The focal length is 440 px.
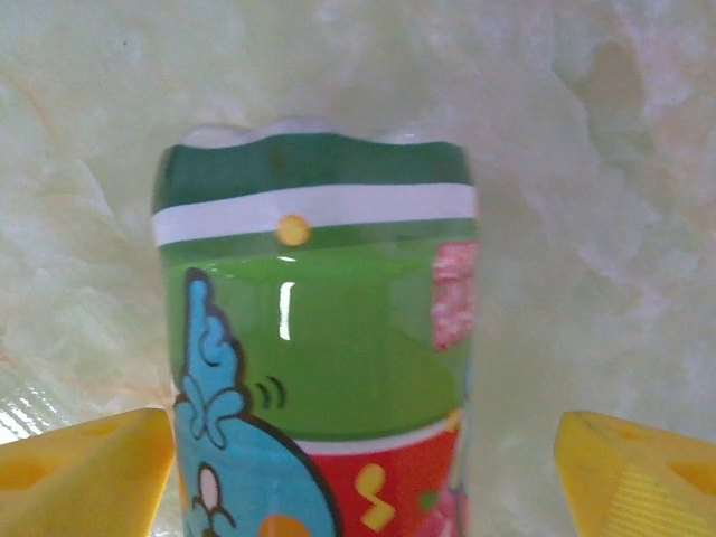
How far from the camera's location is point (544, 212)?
0.140 metres

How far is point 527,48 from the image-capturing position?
13.6 centimetres

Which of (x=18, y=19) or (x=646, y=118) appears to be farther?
(x=646, y=118)

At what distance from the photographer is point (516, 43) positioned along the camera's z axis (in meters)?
0.135

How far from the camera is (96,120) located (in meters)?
0.114

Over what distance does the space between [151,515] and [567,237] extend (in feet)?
0.448

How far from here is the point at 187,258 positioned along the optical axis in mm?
74

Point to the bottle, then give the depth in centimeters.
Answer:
[324,335], 6.9 centimeters

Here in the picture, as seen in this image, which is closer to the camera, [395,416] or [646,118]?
[395,416]

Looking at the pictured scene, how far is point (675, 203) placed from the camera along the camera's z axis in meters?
0.149

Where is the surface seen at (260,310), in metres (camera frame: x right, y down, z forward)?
(-0.015, 0.007, 0.069)

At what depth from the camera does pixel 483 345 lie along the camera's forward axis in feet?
0.457

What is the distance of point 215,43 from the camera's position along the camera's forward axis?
0.389 feet

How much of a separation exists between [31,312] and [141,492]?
6.3 cm

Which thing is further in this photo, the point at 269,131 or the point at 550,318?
the point at 550,318

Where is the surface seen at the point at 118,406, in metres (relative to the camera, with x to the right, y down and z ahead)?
(-0.066, 0.038, 0.120)

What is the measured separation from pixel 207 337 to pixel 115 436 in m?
0.025

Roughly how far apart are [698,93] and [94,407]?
21.4 centimetres
